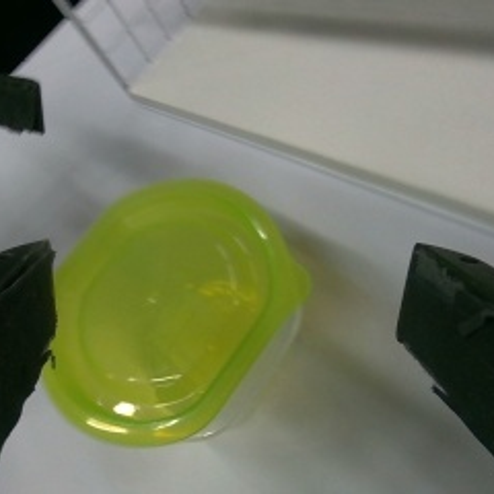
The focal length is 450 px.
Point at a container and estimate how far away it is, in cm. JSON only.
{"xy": [175, 309], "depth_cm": 15.9}
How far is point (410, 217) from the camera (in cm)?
20.0
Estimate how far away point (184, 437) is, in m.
0.129
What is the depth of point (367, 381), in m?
0.175
